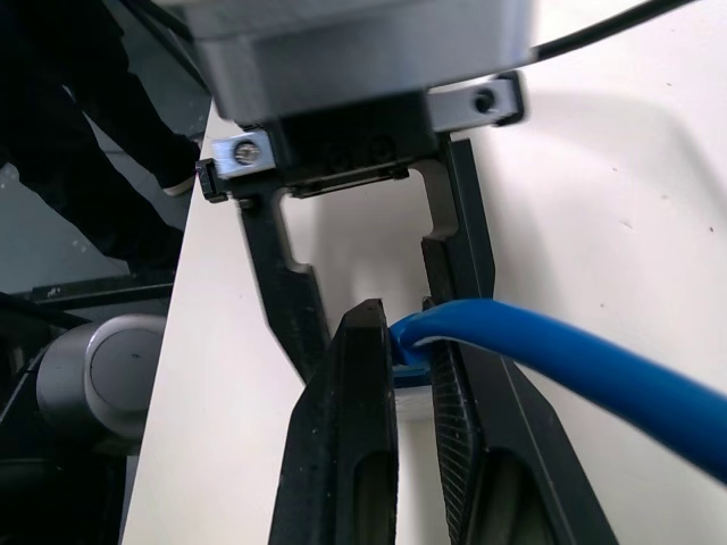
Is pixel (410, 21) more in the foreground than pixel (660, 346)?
yes
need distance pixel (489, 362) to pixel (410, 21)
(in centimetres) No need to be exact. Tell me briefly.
Pixel (410, 21) lies at a distance from pixel (489, 362) of about 5 cm.
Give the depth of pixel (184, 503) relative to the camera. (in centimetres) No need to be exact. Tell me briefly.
Pixel (184, 503) lies at roughly 15 cm from the camera.
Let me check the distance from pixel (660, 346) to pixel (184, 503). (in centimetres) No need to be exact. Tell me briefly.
Pixel (184, 503) lies at a distance from pixel (660, 346) of about 16 cm.
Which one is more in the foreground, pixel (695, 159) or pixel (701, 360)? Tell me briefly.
Of pixel (701, 360) and pixel (695, 159), the one nearer the lens is pixel (701, 360).
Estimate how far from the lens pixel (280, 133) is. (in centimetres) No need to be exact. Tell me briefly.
The estimated depth of pixel (280, 133) from the camera is 10 cm.
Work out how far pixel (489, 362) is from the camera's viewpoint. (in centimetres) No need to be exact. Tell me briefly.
From the lens, pixel (489, 362) is about 7 cm away.
